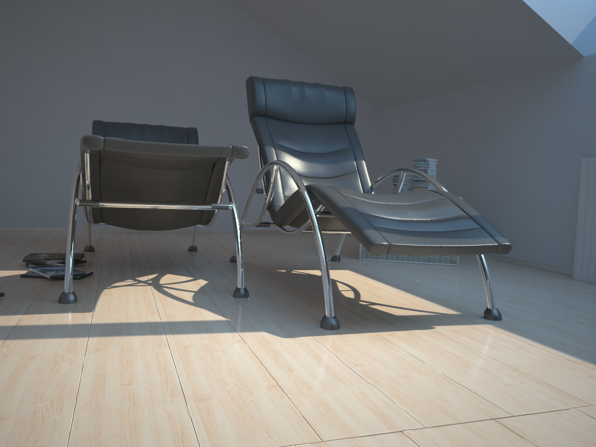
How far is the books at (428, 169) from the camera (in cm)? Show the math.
Edge pixels: (424, 158), (424, 189)
Actual size ≈ 24.4 cm
Apparent size = 189 - 158 = 31 px
Focal length ≈ 520 px
Depth = focal length * actual size / apparent size = 520 * 24.4 / 31 = 409.3 cm
